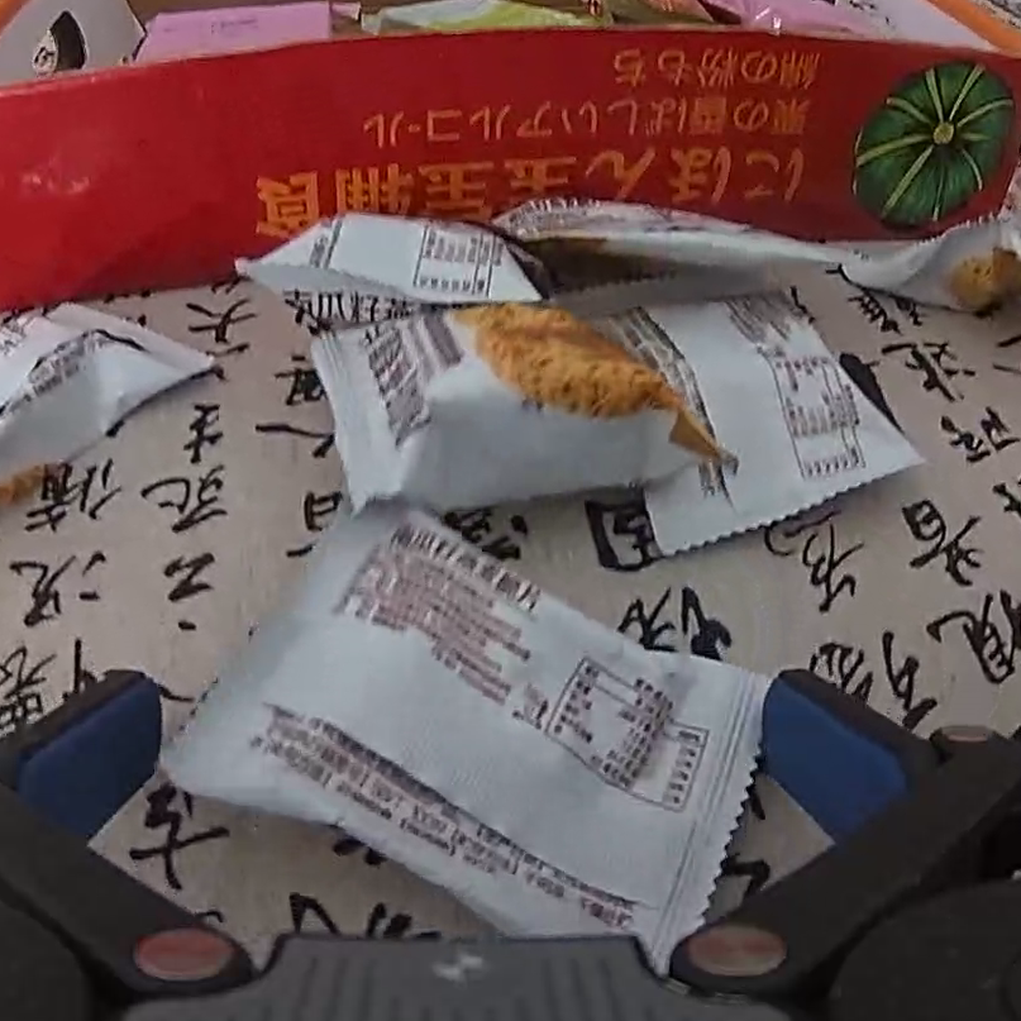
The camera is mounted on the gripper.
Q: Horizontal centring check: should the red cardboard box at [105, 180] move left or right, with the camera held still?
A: right
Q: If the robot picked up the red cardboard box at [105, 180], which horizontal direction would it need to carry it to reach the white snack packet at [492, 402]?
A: right
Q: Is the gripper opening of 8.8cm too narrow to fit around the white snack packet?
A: no
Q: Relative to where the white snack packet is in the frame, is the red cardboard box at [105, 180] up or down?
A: up
